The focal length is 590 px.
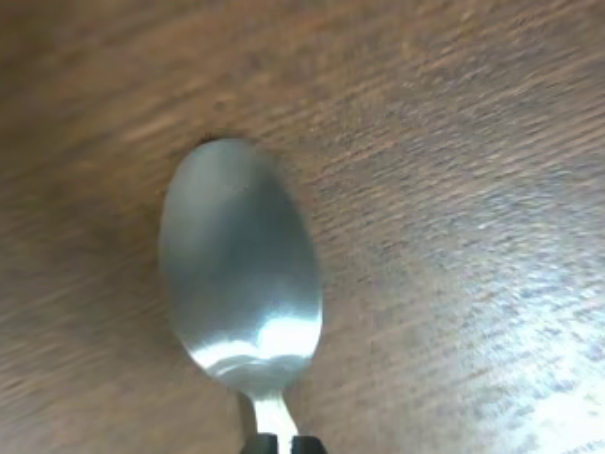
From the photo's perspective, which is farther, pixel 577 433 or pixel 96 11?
pixel 577 433

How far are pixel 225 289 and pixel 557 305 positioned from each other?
0.066 metres

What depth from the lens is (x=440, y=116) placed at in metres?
0.104

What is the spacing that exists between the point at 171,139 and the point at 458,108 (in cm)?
5.0

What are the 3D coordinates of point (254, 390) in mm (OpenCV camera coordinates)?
(-10, 32, 114)

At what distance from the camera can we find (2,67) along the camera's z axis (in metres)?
0.093

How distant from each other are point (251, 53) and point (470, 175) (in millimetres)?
45

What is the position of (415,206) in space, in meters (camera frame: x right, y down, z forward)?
(0.021, -0.004, 0.108)

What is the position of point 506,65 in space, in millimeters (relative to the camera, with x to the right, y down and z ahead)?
(35, -28, 103)

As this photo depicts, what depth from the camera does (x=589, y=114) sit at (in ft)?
0.351

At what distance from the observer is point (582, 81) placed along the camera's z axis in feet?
0.344

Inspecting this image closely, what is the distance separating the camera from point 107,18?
0.093m

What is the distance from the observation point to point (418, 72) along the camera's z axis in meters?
0.101

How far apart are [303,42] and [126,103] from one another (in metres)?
0.031

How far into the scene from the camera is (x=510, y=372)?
0.122 metres

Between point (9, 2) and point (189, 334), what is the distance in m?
0.064

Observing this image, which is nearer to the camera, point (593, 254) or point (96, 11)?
point (96, 11)

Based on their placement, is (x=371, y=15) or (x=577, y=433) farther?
(x=577, y=433)

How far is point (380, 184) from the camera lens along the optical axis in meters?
0.106

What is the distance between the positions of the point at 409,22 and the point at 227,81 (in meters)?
0.032

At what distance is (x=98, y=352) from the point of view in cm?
11.0
